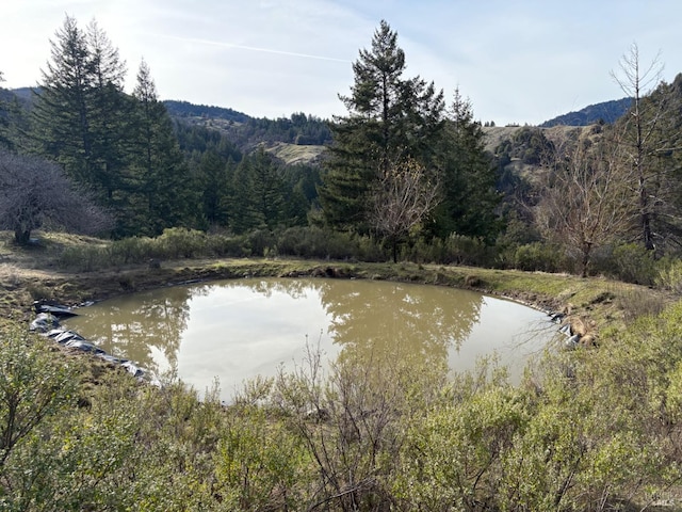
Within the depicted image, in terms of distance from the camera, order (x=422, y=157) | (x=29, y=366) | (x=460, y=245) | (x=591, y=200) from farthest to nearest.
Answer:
(x=422, y=157), (x=460, y=245), (x=591, y=200), (x=29, y=366)

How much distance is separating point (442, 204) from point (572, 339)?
12.8m

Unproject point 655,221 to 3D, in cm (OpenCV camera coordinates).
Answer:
(1561, -172, 2066)

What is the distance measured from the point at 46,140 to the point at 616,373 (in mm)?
30477

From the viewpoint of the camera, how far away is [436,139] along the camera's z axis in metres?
23.8

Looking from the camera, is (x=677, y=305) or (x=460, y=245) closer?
(x=677, y=305)

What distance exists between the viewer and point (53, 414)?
9.24ft

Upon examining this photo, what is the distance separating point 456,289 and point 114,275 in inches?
457

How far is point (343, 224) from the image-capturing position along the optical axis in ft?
73.2

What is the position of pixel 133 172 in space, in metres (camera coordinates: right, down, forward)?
(-13.35, -5.39, 26.83)

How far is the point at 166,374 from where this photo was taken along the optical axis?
5352mm

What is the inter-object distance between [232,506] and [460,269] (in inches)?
553

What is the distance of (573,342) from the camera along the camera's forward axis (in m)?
8.89

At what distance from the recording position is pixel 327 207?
73.4ft

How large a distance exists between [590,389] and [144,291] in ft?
43.6

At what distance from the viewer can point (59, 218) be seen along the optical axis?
16.3 metres

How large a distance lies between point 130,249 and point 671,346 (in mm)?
16451

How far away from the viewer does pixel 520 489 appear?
2848mm

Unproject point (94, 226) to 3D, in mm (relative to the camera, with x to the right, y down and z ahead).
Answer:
(-10557, -1254, 17828)

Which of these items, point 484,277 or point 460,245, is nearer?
point 484,277

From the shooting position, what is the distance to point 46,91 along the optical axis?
25484 millimetres

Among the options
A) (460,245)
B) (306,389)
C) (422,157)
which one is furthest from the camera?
(422,157)

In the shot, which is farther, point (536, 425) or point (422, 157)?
point (422, 157)
